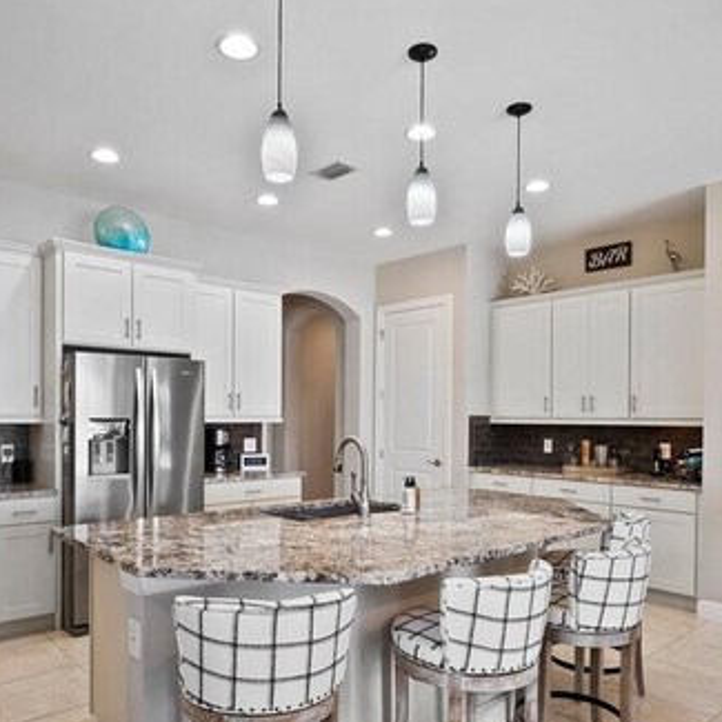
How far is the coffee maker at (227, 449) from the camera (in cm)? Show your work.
Edge pixels: (228, 427), (225, 475)
True size ≈ 38.5 cm
Size in the image = √((228 - 225)² + (475 - 427)²) = 48 px
Focal length ≈ 640 px
Distance = focal length × true size / size in the image = 640 × 38.5 / 48 = 513.3 cm
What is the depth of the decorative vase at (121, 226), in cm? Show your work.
Edge pixels: (92, 231), (150, 231)
True size ≈ 38.6 cm
Size in the image = 150 - 92 = 58 px
Distance = focal length × true size / size in the image = 640 × 38.6 / 58 = 425.9 cm
